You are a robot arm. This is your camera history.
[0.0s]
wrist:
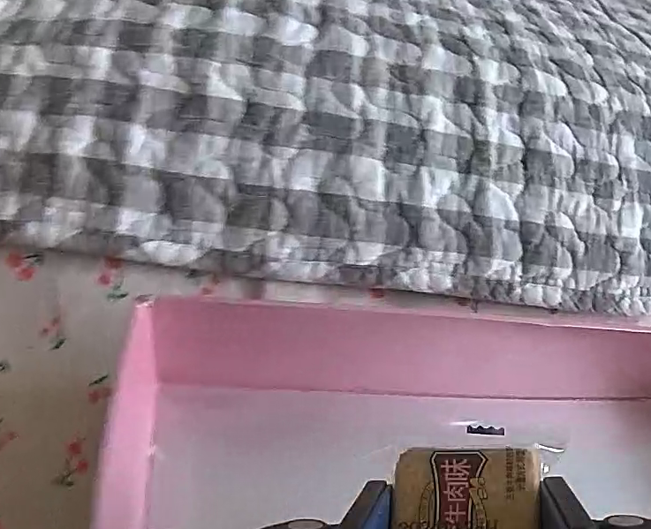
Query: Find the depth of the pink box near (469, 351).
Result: about 22.5 centimetres
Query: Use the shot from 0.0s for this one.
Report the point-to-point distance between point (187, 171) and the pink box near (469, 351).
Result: about 12.9 centimetres
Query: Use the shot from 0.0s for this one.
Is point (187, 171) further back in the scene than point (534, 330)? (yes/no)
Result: yes
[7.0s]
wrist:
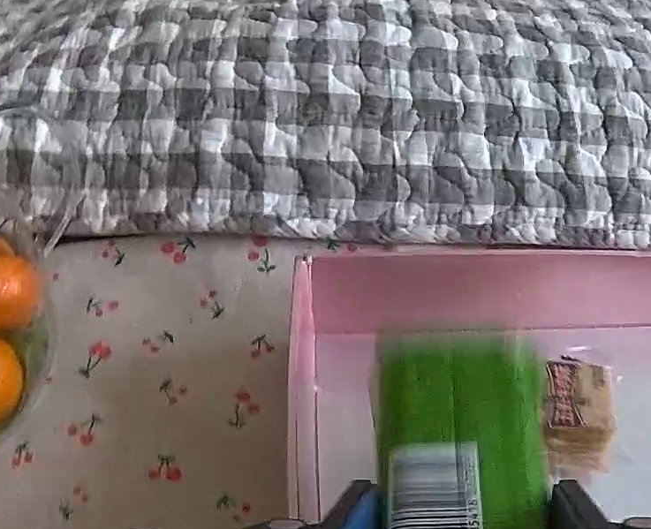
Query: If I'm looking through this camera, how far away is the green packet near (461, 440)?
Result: about 12.8 centimetres
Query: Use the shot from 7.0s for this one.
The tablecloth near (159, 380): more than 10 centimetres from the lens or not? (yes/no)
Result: yes
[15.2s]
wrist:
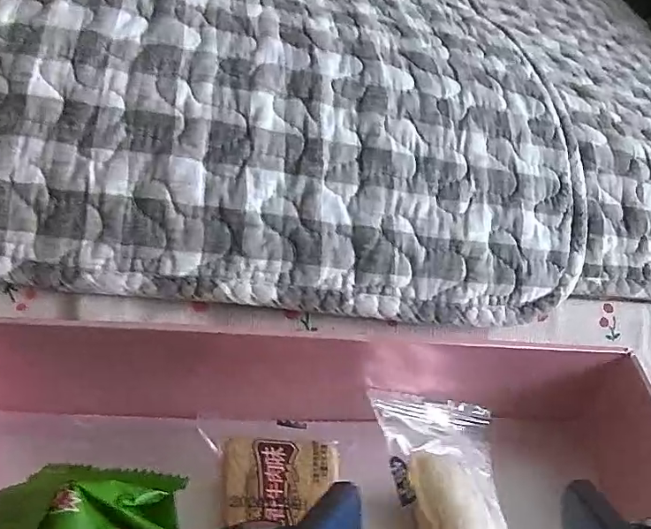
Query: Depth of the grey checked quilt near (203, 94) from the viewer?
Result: about 25.3 centimetres
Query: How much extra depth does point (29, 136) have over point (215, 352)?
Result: about 3.1 centimetres
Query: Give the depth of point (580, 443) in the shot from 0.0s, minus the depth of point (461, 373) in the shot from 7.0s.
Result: 9.9 centimetres
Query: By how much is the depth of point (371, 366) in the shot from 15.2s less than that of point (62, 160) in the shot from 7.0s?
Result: 9.3 centimetres
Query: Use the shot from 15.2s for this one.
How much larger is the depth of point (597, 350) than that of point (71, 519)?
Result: about 9.7 centimetres
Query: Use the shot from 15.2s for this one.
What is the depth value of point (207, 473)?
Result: about 20.3 centimetres
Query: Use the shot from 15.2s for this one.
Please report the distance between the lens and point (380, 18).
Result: about 33.3 centimetres
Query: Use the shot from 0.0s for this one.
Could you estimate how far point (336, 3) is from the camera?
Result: about 30.4 centimetres
